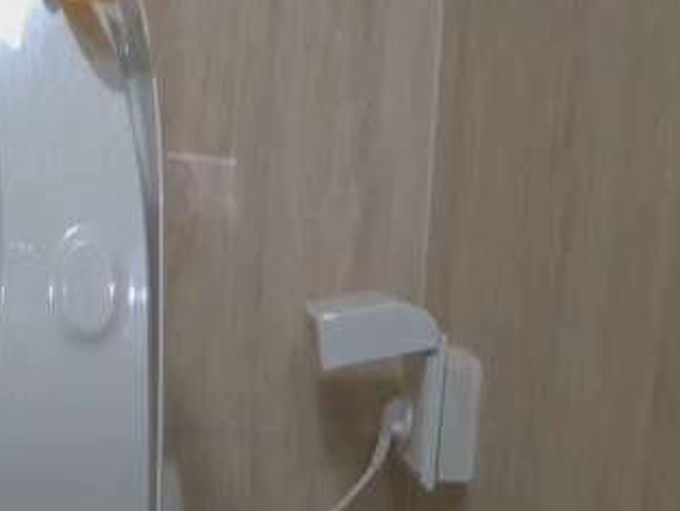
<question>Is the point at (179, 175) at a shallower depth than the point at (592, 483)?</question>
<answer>no</answer>
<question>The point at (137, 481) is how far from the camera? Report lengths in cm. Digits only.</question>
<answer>35.1</answer>
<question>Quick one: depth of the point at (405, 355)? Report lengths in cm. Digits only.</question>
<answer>71.3</answer>
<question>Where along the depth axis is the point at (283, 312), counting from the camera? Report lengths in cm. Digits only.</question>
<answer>72.3</answer>
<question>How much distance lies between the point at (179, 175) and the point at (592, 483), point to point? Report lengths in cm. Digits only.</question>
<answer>43.5</answer>
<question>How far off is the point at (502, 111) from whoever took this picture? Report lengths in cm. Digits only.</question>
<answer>72.8</answer>
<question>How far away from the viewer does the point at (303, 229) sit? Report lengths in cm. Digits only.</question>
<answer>73.1</answer>
